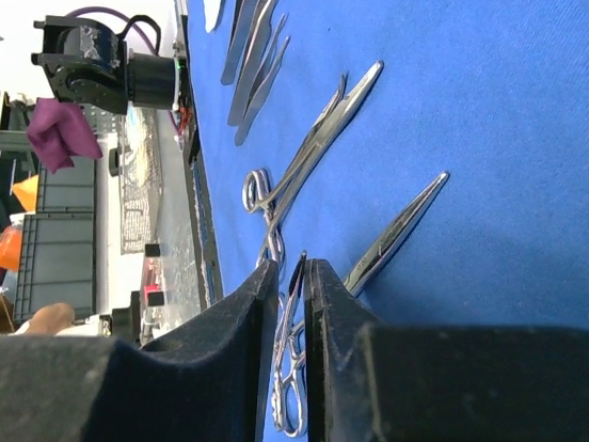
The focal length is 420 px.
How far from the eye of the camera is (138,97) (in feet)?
1.601

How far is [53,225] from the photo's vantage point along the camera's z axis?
2291mm

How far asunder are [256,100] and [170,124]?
491 millimetres

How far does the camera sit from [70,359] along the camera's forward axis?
0.033 m

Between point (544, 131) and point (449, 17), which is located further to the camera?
point (449, 17)

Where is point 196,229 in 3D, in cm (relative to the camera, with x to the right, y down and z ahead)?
(-10.9, 0.9, 47.5)

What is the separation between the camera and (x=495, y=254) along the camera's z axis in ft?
0.314

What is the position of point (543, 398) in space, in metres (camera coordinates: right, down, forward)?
(0.018, 0.013, 0.030)

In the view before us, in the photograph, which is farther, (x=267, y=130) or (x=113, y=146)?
(x=113, y=146)

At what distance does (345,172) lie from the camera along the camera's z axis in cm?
16.1

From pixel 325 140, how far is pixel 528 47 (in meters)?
0.091

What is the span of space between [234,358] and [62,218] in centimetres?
258.7

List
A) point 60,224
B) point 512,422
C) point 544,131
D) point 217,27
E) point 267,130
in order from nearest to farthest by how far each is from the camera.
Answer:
point 512,422 → point 544,131 → point 267,130 → point 217,27 → point 60,224

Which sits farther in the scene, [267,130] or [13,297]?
[13,297]

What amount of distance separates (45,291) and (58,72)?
2022 mm

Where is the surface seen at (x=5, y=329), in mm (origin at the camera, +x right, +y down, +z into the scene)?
(-1470, 552, 2189)

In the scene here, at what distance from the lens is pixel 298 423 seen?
0.197 metres

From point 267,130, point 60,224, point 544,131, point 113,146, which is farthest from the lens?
point 60,224

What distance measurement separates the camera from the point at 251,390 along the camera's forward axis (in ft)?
0.274

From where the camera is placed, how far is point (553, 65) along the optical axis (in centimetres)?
8.2

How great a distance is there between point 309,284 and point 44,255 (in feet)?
8.052

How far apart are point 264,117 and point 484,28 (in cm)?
15.9

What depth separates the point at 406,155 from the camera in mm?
127
